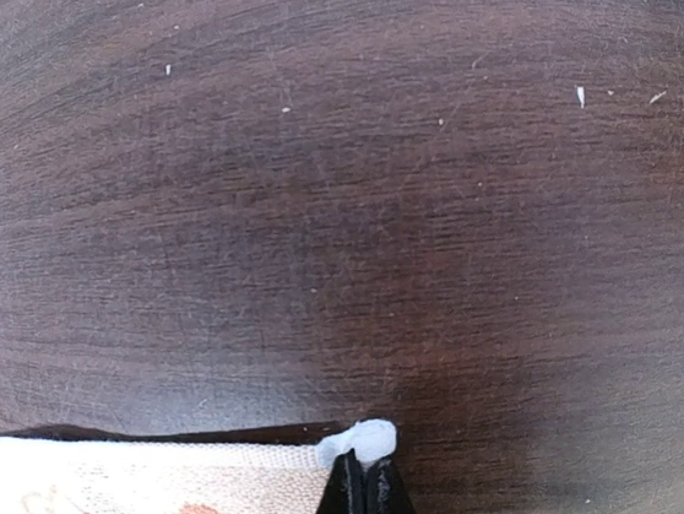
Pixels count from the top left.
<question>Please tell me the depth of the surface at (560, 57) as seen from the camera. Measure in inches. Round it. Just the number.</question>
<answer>3</answer>
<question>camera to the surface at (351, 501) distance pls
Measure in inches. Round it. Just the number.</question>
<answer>3</answer>
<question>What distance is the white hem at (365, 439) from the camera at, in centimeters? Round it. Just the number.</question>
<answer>9</answer>
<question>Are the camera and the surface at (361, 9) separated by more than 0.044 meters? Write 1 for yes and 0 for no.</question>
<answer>1</answer>
